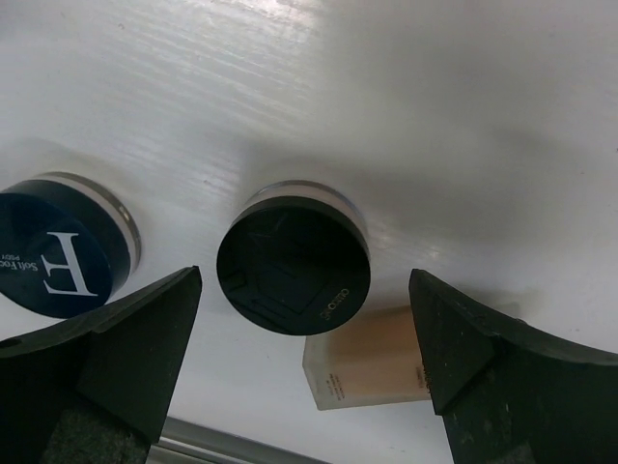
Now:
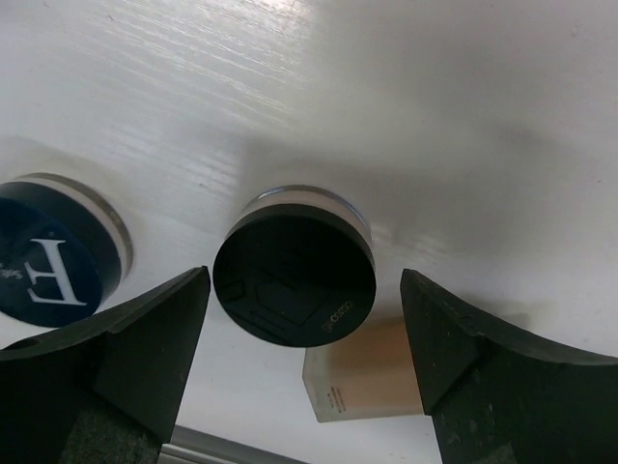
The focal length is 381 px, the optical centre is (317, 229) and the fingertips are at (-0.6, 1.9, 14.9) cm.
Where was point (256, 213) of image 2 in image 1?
[256, 205]
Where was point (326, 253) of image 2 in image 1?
[323, 243]
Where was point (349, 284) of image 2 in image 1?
[345, 273]
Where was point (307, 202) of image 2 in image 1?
[306, 195]
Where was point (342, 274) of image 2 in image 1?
[337, 262]
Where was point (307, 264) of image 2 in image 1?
[305, 253]
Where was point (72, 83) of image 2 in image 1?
[87, 88]
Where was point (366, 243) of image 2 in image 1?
[361, 234]
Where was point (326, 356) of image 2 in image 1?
[325, 344]
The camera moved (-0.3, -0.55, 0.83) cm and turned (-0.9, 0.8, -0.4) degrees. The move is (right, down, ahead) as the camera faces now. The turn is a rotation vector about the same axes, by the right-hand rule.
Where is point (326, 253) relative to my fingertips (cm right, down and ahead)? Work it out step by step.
Same point in image 1: (323, 243)
Lens distortion: small
Without the rotation = (323, 243) rotated by (0.9, -0.8, 0.4) degrees = (318, 237)
Shift in y = 237 − 253 = -16 px
Pixels from centre = 237 − 229 = 8 px
Depth = (focal length × move down − pixels from centre × move ahead) ÷ shift = (381 × (-0.55) − 8 × 0.83) ÷ (-16) = (-209.55 − 6.64) ÷ (-16) = -216.19 ÷ (-16) = 13.5 cm
Right of the camera = (x − centre x) × depth ÷ focal length = (326 − 317) × 13.5 ÷ 381 = 0.3 cm
Down from the camera = (y − centre y) × depth ÷ focal length = (253 − 229) × 13.5 ÷ 381 = 0.9 cm
From the fingertips = (right, down, depth) − fingertips = (0.3, 0.9, 13.5) − (-0.6, 1.9, 14.9) = (0.9, -1.0, -1.4) cm
If I closed now, would that point be between the fingertips? maybe
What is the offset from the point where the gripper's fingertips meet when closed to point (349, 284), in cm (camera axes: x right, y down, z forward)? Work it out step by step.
Same point in image 1: (345, 273)
Lens distortion: small
Without the rotation = (345, 273) rotated by (0.9, -0.8, 0.4) degrees = (339, 267)
Shift in y = 267 − 284 = -17 px
Pixels from centre = 267 − 229 = 38 px
Depth = (focal length × move down − pixels from centre × move ahead) ÷ shift = (381 × (-0.55) − 38 × 0.83) ÷ (-17) = (-209.55 − 31.54) ÷ (-17) = -241.09 ÷ (-17) = 14.2 cm
Right of the camera = (x − centre x) × depth ÷ focal length = (349 − 317) × 14.2 ÷ 381 = 1.2 cm
Down from the camera = (y − centre y) × depth ÷ focal length = (284 − 229) × 14.2 ÷ 381 = 2.0 cm
From the fingertips = (right, down, depth) − fingertips = (1.2, 2.0, 14.2) − (-0.6, 1.9, 14.9) = (1.8, 0.1, -0.7) cm
If I closed now, would that point be between the fingertips? yes
